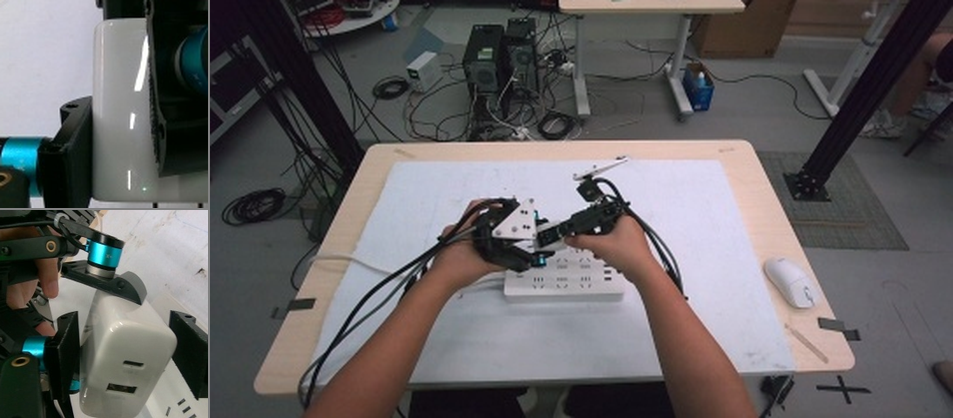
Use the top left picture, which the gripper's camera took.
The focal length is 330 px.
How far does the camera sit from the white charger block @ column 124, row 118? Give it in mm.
79 mm

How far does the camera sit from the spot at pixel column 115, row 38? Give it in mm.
85 mm

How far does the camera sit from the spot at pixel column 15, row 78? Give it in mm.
333 mm

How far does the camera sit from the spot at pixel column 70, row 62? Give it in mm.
308 mm

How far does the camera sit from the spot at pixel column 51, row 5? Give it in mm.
360 mm

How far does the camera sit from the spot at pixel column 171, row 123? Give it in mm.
68 mm

